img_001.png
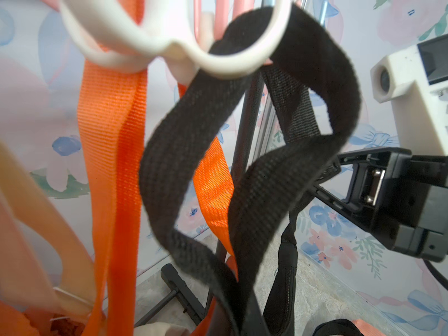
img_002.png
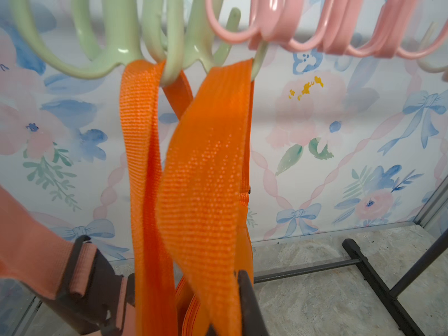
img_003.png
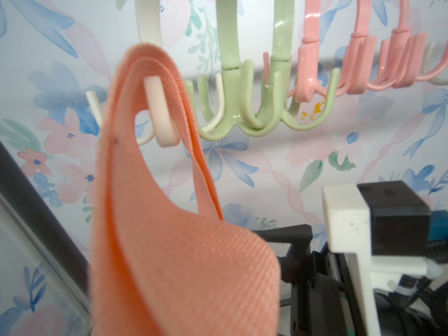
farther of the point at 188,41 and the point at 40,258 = the point at 40,258
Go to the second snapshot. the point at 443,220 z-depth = 22.9 in
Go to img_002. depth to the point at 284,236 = 22.9 in
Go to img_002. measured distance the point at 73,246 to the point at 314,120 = 17.1 in
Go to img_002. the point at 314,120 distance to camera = 16.0 in
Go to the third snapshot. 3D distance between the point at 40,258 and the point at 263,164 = 20.3 in
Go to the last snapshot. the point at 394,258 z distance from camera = 3.4 in
